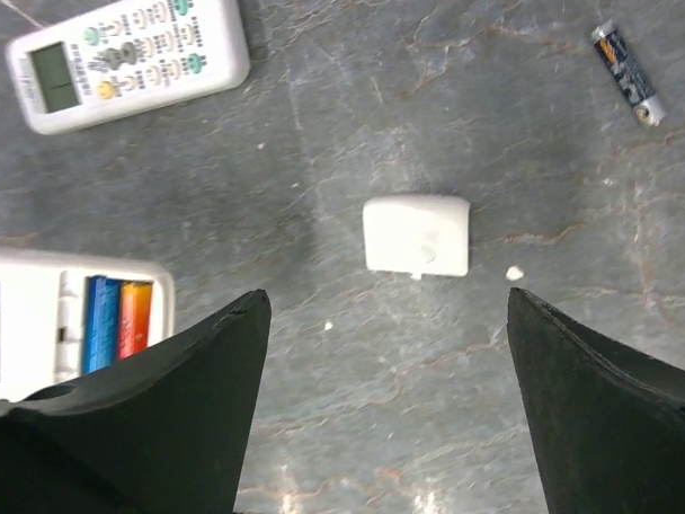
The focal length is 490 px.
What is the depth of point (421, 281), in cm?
23.2
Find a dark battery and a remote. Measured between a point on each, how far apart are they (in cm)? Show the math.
Dark battery: at (624, 68), depth ≈ 18.1 cm
Remote: at (150, 52), depth ≈ 22.1 cm
Gap in the image plane ≈ 19.9 cm
Depth gap = 22.1 - 18.1 = 4.0 cm
Straight-line distance = √(gap in the image plane² + depth gap²) = √(19.9² + 4.0²) = 20.3 cm
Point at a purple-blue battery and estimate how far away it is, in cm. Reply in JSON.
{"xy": [100, 339], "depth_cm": 16.9}
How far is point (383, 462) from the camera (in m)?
0.261
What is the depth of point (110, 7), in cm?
22.4
